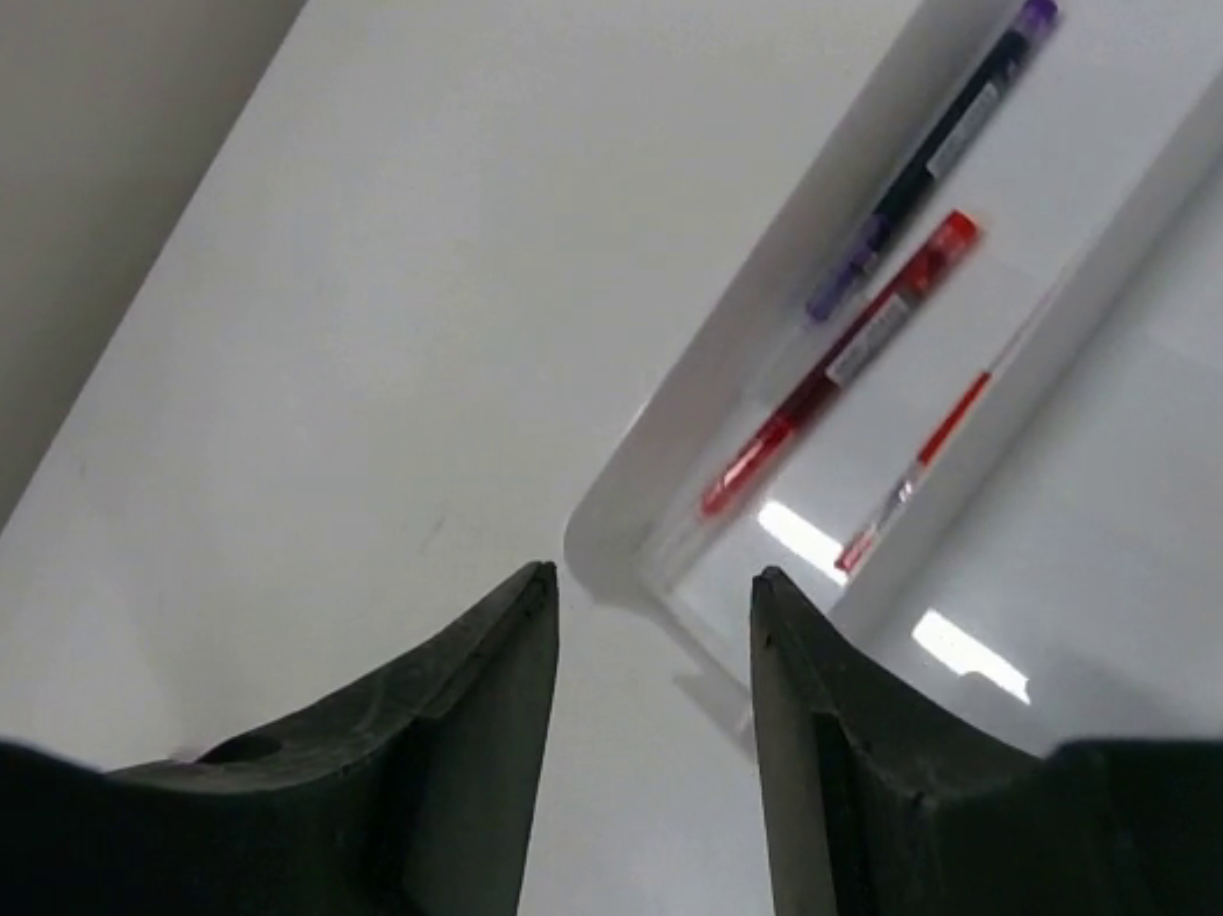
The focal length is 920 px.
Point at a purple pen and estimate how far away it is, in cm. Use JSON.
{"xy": [963, 120], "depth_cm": 25.9}
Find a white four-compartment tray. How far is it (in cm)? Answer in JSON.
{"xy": [1165, 488], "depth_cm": 21.4}
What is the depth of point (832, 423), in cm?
26.5
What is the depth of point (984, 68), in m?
0.259
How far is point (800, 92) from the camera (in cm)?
30.2
